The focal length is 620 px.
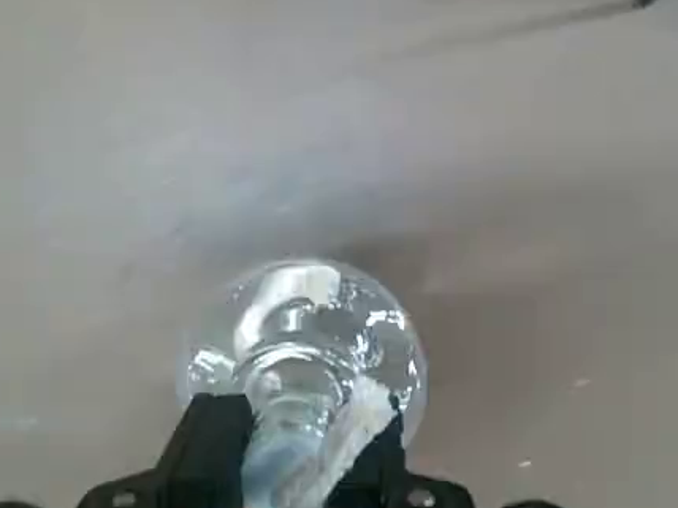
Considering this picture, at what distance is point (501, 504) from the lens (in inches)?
12.53

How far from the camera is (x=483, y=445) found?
0.314m

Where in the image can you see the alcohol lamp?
(304, 352)

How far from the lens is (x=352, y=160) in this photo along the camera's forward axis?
0.970 feet

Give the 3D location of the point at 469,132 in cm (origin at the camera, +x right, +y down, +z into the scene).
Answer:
(6.3, -5.9, 29.5)

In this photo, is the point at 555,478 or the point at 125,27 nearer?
the point at 125,27

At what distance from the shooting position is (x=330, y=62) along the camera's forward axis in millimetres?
290

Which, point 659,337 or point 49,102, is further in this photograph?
point 659,337

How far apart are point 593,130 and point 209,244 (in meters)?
0.195

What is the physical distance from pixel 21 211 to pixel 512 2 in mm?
258

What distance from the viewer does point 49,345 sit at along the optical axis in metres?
0.303

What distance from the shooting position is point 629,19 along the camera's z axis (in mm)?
291

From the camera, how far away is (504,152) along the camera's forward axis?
0.974 ft

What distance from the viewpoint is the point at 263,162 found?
295 mm

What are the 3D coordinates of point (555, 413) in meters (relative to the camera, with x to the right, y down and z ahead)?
(0.109, 0.081, 0.313)

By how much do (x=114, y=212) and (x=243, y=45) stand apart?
4.02 inches

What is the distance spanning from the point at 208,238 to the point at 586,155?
189 mm
